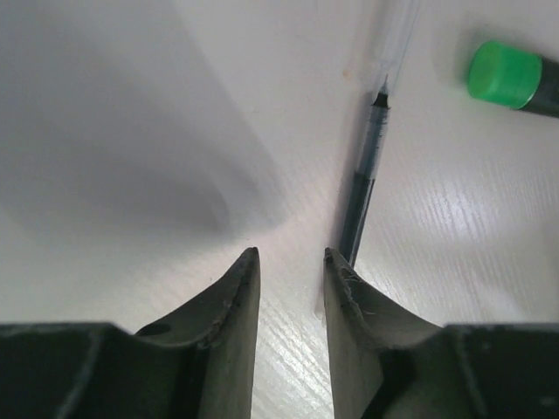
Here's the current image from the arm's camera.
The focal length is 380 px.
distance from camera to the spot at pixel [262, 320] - 18.0 cm
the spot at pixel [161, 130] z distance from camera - 13.7 cm
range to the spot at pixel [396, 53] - 16.1 cm
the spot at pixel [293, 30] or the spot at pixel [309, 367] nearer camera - The spot at pixel [293, 30]
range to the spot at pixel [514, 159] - 21.0 cm
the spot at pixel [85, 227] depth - 13.8 cm
